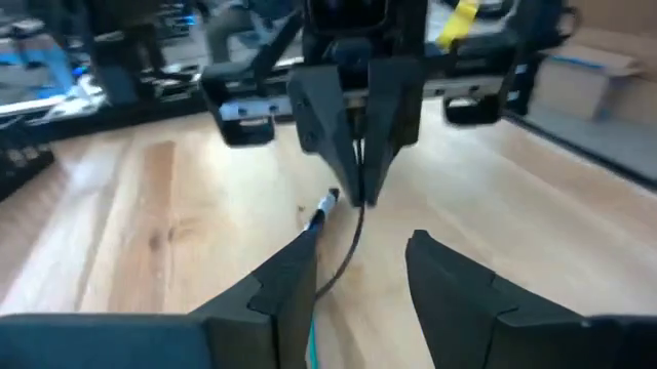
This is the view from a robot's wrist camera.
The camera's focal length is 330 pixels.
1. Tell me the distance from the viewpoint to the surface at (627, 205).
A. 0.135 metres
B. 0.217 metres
B
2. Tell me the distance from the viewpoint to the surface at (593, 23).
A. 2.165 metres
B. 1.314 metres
A
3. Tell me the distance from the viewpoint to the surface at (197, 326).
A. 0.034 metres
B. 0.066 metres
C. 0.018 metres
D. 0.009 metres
A
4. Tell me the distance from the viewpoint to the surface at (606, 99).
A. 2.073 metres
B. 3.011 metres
A
